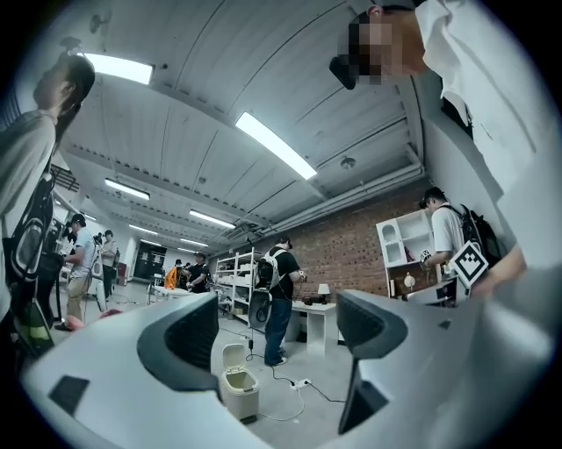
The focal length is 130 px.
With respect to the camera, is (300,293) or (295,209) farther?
(295,209)

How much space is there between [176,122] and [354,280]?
3.71 m

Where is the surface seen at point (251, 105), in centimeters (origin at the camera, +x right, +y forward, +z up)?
(-33.1, 122.0, 144.1)

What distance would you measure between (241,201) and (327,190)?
1993mm

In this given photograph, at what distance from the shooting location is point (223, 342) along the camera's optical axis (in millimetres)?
1796

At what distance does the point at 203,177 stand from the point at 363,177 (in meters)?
3.12

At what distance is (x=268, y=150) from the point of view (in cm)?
163.2

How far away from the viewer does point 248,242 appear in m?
5.12

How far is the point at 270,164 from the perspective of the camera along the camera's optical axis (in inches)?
82.08

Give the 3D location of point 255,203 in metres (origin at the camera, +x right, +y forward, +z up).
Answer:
(-0.601, 3.180, 0.607)

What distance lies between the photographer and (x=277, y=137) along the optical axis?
4.195 ft

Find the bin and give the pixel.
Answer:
(239,388)

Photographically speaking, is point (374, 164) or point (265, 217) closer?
point (374, 164)

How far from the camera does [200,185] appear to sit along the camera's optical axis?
253.3 cm

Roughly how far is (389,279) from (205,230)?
5297mm

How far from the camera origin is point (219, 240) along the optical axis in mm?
5626

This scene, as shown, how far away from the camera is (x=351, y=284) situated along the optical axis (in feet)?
6.81
